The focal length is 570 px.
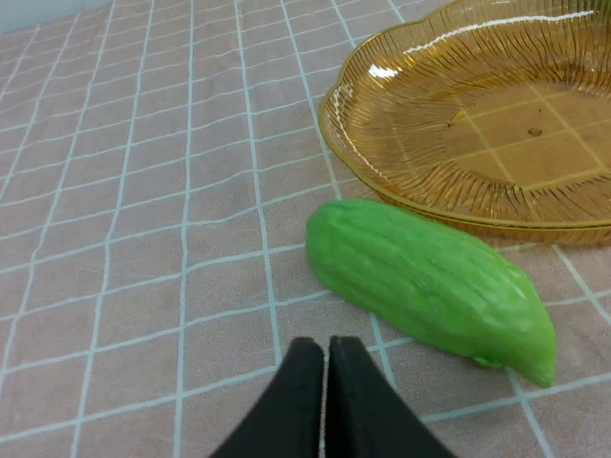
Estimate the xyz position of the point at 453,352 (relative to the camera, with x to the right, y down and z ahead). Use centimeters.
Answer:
(6.1, 5.1, 23.8)

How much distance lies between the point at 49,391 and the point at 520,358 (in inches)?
8.55

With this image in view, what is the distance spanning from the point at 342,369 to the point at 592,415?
16.6 cm

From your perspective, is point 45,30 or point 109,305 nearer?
point 109,305

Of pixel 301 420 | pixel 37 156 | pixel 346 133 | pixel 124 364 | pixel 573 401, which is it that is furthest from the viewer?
pixel 37 156

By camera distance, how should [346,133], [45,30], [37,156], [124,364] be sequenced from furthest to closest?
[45,30], [37,156], [346,133], [124,364]

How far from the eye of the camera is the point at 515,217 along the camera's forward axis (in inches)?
11.74

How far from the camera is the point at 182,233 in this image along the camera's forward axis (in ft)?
1.140

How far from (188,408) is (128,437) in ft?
0.092

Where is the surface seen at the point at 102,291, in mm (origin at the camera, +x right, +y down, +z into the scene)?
(-114, 35, 325)

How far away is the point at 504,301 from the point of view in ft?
0.721

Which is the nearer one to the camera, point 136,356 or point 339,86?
point 136,356

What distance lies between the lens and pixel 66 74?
562mm

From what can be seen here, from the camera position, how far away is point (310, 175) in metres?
0.362

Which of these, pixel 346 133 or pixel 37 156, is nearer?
pixel 346 133

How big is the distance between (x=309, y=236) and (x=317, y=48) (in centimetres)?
27.0

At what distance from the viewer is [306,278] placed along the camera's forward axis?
300 mm

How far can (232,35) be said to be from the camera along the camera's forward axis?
1.800ft

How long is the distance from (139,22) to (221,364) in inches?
18.63

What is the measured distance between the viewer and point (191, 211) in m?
0.361

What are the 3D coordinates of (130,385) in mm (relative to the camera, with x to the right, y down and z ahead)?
(-83, 74, 274)

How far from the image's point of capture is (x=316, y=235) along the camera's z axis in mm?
264

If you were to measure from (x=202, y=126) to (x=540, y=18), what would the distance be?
0.811 ft
